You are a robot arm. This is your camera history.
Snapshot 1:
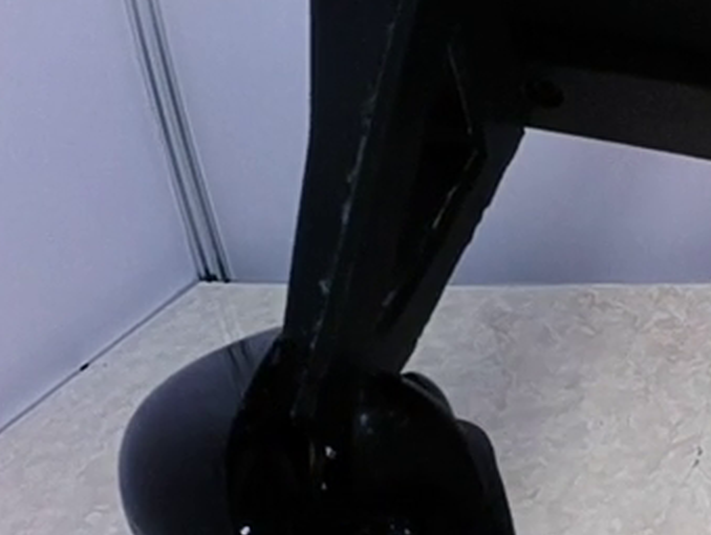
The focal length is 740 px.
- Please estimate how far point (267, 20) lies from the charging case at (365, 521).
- About 81.3 cm.
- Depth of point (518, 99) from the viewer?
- About 12.5 cm.
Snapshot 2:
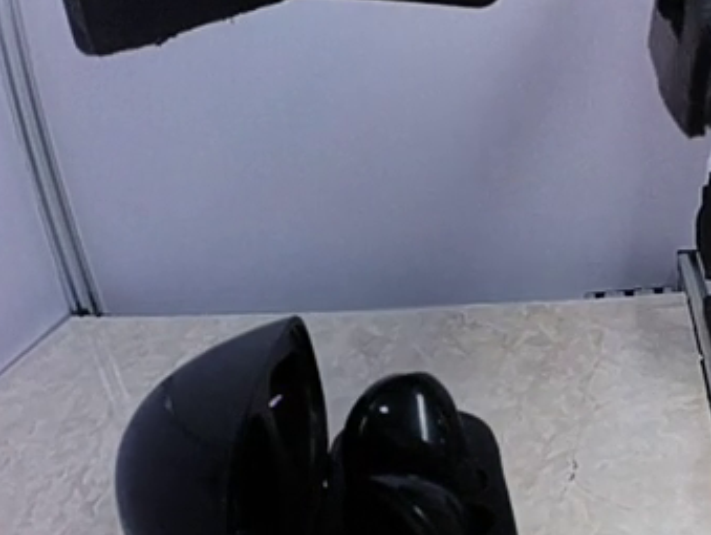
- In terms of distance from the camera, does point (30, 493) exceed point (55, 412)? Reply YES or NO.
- NO.
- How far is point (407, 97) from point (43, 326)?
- About 54.2 cm.
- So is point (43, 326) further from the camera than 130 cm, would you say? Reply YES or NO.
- NO.
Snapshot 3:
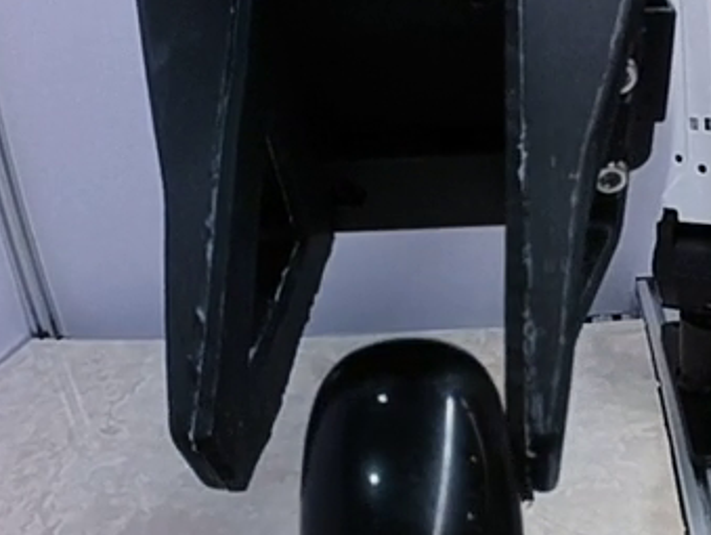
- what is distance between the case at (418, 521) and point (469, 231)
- About 69.7 cm.
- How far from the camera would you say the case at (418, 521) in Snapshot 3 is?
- About 6.4 cm.
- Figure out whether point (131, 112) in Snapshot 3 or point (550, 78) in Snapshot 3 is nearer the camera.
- Point (550, 78) in Snapshot 3.
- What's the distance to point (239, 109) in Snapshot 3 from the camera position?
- About 9.9 cm.
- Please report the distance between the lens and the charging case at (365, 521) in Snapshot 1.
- About 7.5 cm.
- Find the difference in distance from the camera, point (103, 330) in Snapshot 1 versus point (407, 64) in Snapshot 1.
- About 76.2 cm.
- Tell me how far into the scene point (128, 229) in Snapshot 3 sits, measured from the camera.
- About 86.4 cm.
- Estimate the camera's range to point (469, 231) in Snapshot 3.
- About 75.0 cm.
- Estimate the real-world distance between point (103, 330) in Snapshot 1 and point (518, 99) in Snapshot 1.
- About 79.7 cm.
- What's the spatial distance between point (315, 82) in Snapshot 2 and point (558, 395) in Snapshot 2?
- About 40.8 cm.
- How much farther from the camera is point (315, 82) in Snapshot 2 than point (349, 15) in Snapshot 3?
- 63.2 cm.
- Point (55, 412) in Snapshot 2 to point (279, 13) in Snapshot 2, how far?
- About 45.6 cm.
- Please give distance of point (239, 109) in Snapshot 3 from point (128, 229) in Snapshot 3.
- About 80.7 cm.
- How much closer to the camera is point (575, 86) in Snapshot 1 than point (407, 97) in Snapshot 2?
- 61.0 cm.
